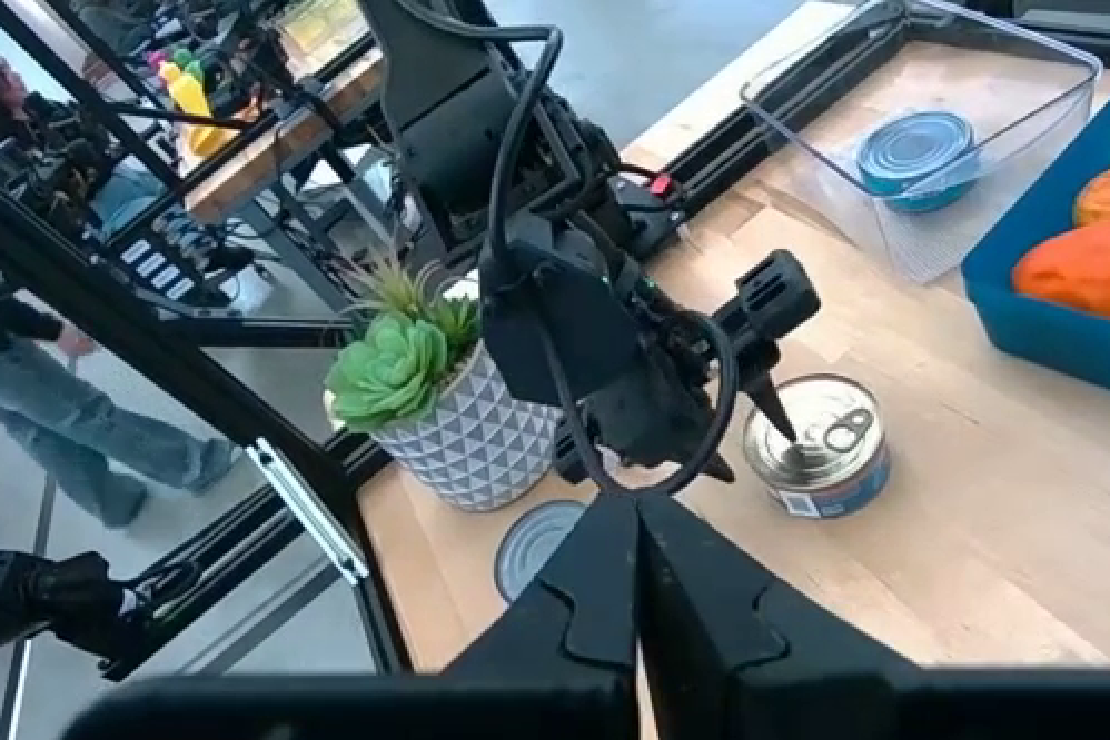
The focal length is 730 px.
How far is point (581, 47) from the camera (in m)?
3.387
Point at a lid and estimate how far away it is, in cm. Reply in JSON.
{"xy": [537, 534], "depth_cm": 51.5}
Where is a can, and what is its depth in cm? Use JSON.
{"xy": [824, 470], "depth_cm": 42.4}
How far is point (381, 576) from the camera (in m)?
0.617
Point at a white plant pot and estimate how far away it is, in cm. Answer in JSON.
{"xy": [477, 447], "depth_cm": 54.0}
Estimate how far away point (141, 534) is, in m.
2.511
